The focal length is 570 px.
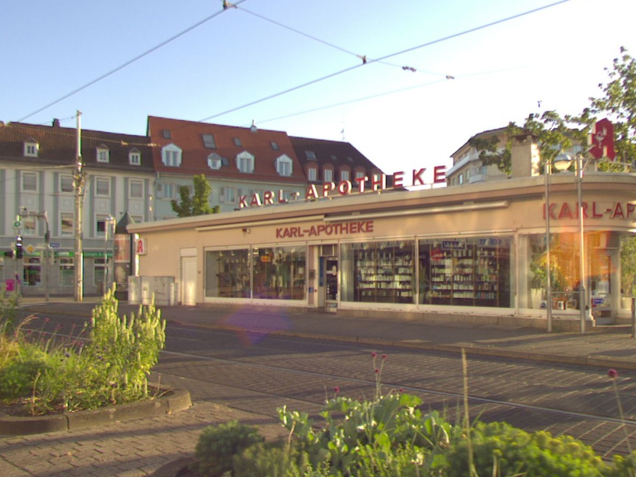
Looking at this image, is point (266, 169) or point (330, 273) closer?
point (330, 273)

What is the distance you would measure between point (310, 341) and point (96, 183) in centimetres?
4571

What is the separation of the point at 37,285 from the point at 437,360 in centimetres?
4900

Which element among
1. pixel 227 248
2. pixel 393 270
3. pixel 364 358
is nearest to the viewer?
pixel 364 358

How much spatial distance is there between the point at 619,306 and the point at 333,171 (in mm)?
49304

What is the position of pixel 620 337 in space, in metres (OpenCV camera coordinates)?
(6.98, 2.22, 12.84)

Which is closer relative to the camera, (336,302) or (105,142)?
(336,302)

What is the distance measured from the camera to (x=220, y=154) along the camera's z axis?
6076 centimetres

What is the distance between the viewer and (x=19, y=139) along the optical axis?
5398 cm

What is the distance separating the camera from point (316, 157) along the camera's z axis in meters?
66.1

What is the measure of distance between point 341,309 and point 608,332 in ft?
29.4

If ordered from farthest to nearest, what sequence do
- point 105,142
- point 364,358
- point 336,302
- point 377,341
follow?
point 105,142, point 336,302, point 377,341, point 364,358

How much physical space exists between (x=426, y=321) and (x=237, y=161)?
44.4 meters

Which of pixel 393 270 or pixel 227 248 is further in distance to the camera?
pixel 393 270

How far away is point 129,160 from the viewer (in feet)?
182

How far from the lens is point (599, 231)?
15.2m

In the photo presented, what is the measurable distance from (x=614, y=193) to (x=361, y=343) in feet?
26.2

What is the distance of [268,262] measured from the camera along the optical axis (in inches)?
961

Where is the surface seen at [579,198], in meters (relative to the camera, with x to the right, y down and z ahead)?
(6.92, -1.03, 14.89)

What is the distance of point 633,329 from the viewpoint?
14.6 metres

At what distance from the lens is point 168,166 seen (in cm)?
5684

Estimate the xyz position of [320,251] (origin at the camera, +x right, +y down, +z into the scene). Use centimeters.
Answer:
(11, 46, 2168)

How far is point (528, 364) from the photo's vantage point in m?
9.54
